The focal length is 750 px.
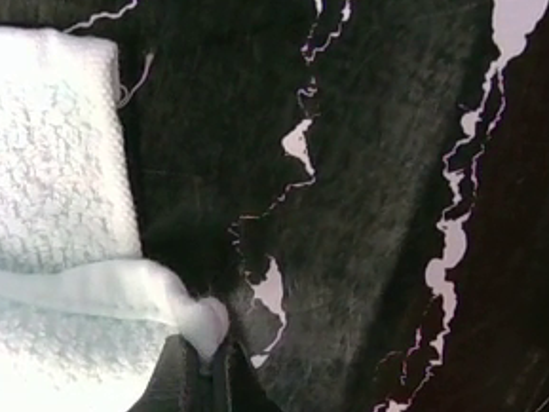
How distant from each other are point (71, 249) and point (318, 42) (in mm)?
66

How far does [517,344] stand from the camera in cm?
17.5

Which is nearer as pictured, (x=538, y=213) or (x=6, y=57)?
(x=6, y=57)

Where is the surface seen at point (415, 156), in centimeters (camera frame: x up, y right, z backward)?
(1.0, 2.9, -15.8)

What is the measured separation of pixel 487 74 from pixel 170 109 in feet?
0.209

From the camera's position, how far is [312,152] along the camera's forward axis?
156 millimetres

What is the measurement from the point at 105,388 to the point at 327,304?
53 mm

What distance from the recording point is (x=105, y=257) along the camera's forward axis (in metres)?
0.157

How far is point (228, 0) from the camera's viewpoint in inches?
5.71

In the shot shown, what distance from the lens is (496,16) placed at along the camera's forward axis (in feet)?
0.490

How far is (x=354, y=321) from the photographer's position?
0.171m

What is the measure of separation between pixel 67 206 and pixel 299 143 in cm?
5.0

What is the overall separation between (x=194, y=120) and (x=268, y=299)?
0.144ft

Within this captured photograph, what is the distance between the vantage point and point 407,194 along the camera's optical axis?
0.528 feet

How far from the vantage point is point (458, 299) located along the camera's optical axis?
17.0 centimetres

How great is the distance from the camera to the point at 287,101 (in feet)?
0.500

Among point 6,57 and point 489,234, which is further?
point 489,234

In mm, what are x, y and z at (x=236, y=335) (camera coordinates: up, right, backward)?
(-30, -9, -170)

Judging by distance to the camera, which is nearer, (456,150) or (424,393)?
(456,150)

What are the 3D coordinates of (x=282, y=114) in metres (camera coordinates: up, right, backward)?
(0.018, 0.001, -0.153)

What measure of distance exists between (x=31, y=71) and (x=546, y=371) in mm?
134
